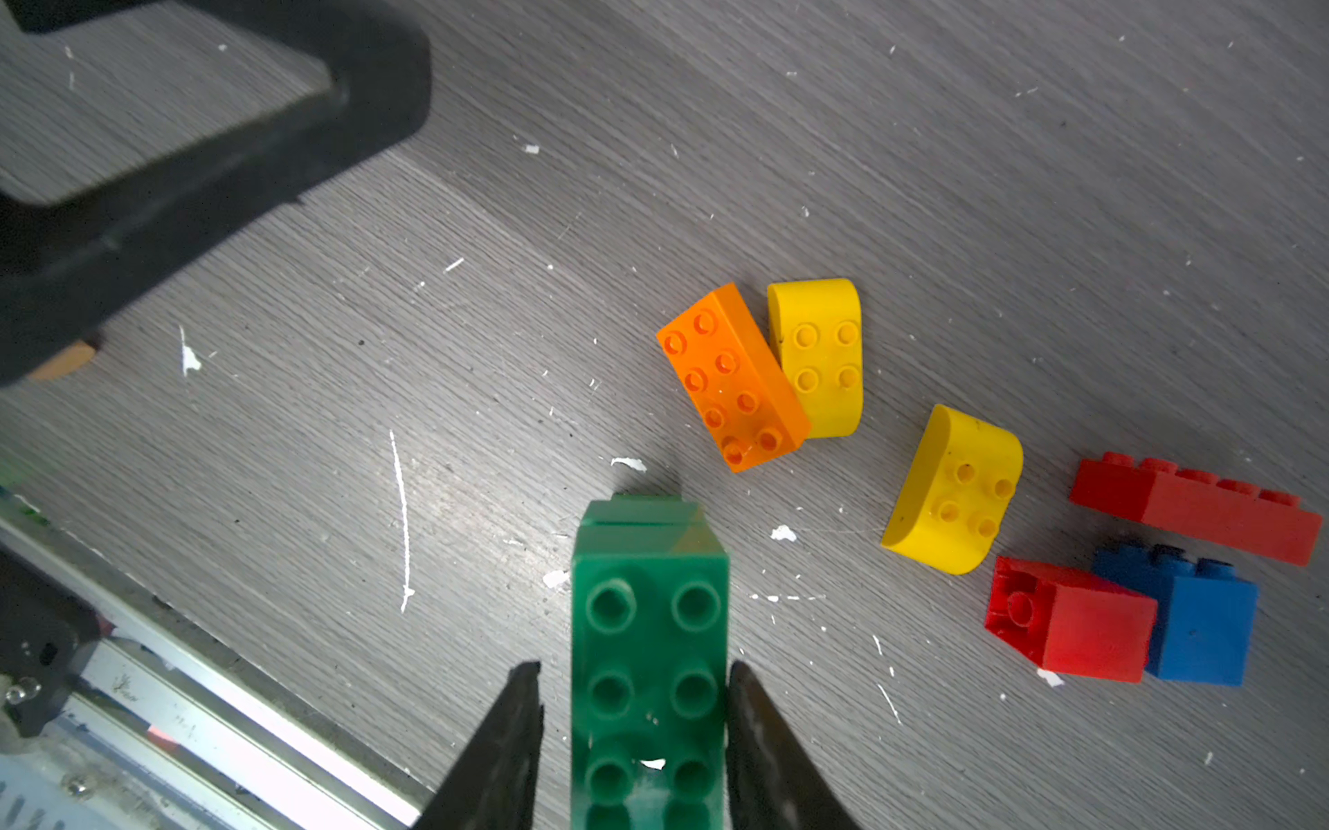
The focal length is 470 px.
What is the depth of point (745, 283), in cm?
20.2
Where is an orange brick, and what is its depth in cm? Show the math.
Location: (713, 344)
Edges: (693, 306), (777, 456)
Apparent span = sqrt((777 - 693)^2 + (456 - 306)^2) = 172 px
Actual span ≈ 6.1 cm
Depth = focal length * actual span / apparent span = 470 * 6.1 / 172 = 16.7 cm
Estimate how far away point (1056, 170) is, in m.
0.196
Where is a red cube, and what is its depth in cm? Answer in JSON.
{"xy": [1073, 620], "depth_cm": 17.6}
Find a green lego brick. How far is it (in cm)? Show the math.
Location: (648, 572)
Edges: (572, 666), (725, 667)
Apparent span = sqrt((725 - 572)^2 + (667 - 666)^2) = 153 px
Actual span ≈ 2.9 cm
Depth = focal length * actual span / apparent span = 470 * 2.9 / 153 = 8.9 cm
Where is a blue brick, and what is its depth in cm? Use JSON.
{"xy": [1183, 661], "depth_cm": 17.6}
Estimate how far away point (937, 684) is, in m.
0.212
